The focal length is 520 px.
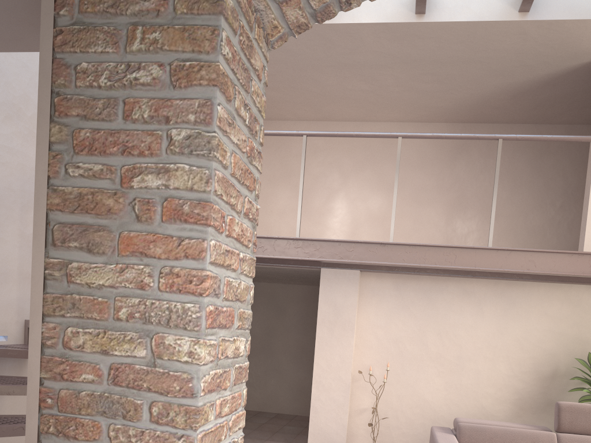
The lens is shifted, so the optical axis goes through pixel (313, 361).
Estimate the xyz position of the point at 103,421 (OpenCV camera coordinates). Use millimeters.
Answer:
(-513, 147, 1280)

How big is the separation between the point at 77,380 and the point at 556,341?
4.97m

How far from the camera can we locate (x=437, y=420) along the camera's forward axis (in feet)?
17.9

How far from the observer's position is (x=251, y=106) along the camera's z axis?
4.74 feet

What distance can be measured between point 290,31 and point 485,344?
432cm

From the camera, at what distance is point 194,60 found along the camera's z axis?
1.19 m

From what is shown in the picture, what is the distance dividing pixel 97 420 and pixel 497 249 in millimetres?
4103

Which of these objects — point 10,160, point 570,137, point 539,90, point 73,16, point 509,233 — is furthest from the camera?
point 509,233

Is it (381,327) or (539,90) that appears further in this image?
(539,90)

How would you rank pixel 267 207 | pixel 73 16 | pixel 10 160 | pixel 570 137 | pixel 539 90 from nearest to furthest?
pixel 73 16
pixel 10 160
pixel 570 137
pixel 539 90
pixel 267 207

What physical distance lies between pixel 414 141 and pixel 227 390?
6620mm

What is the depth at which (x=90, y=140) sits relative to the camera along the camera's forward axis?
1.24m

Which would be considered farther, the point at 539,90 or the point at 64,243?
the point at 539,90

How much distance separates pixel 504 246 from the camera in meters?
6.98

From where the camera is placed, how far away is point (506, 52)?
518 centimetres

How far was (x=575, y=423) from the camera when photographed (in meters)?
4.36

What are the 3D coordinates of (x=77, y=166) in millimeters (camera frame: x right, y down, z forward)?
(-560, -462, 1244)

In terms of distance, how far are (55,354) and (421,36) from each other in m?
5.11

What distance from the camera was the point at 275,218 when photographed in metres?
7.47

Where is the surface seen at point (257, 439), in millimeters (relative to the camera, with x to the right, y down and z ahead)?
(-677, 949, 6311)

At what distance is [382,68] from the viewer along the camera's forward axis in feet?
18.6

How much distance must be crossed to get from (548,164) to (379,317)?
3.44 m

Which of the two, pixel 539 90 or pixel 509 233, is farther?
pixel 509 233
